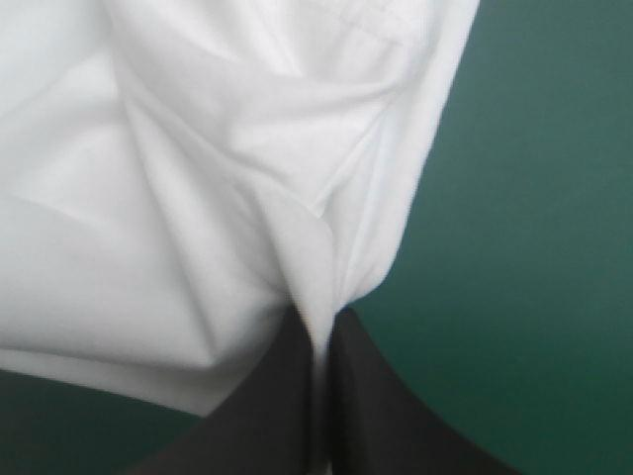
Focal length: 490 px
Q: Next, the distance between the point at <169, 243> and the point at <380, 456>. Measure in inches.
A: 3.8 in
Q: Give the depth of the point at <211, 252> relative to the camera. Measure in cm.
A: 13.5 cm
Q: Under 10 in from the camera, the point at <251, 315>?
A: yes
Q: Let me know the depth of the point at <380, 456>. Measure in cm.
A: 6.3 cm
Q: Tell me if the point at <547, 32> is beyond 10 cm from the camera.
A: yes
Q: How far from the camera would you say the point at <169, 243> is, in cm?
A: 14.1 cm
